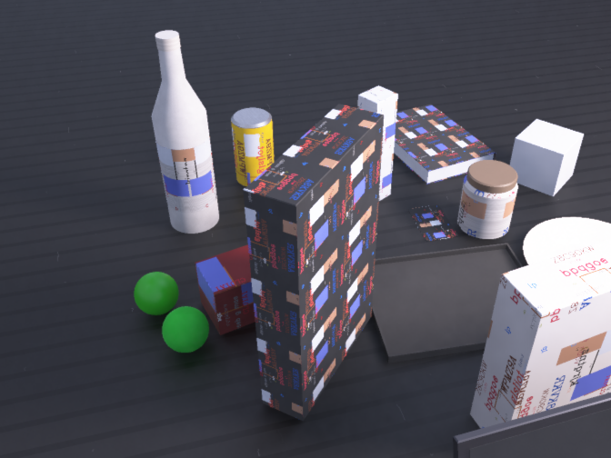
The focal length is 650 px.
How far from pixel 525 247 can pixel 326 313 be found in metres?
0.386

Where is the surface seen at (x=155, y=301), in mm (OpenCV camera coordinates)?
(-191, 92, 836)

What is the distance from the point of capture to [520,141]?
106.2cm

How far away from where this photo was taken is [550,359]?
610 mm

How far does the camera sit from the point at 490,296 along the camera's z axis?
2.890ft

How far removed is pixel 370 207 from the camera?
2.379 feet

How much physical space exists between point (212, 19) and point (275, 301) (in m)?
1.298

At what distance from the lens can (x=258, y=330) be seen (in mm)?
676

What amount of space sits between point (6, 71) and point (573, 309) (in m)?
1.365

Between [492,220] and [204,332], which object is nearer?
[204,332]

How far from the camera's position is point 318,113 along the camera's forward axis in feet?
4.327

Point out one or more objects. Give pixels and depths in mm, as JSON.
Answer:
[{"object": "jar", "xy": [487, 199], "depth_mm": 933}, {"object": "ball", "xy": [155, 293], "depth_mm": 836}, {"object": "bottle", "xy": [183, 144], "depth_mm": 914}]

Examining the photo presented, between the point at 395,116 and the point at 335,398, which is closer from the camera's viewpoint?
the point at 335,398

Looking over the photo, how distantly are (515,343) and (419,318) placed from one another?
0.248 m

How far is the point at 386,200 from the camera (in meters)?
1.072

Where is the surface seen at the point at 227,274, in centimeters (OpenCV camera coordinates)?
(-9.8, 5.8, 82.2)

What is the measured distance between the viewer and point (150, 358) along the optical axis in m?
0.812

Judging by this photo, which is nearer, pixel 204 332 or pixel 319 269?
pixel 319 269
